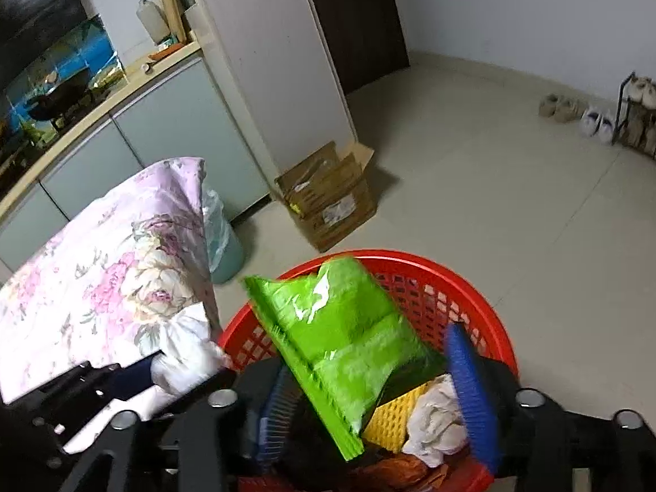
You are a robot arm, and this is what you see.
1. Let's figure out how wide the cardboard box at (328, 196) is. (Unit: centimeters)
The real-world width of the cardboard box at (328, 196) is close to 28.6 centimeters.
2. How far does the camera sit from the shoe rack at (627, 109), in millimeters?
From the lens, the shoe rack at (627, 109) is about 1103 millimeters away.
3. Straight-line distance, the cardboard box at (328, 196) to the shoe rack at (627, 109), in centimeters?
The direct distance between the cardboard box at (328, 196) and the shoe rack at (627, 109) works out to 127.7 centimeters.
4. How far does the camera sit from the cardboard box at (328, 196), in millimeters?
The distance from the camera to the cardboard box at (328, 196) is 1107 millimeters.
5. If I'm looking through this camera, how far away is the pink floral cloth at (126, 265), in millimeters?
The pink floral cloth at (126, 265) appears at a camera distance of 302 millimeters.
